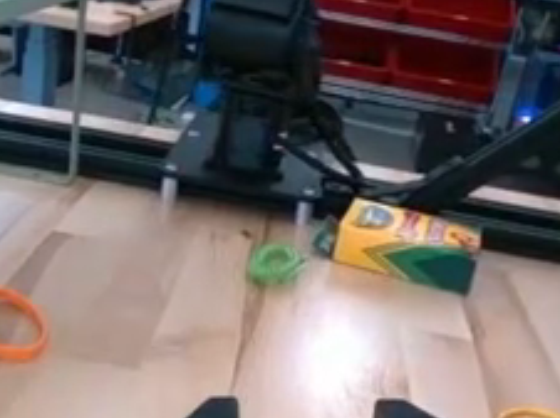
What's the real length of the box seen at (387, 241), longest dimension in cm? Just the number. 10.1
